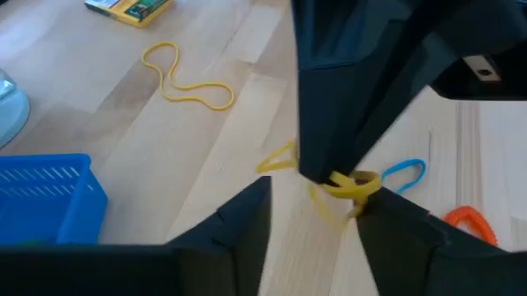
Q: What's the straight-line gap from fingertip to the blue basket at (54, 200)?
(A) 26.2 cm (B) 93.2 cm (C) 49.4 cm
A: (A) 26.2 cm
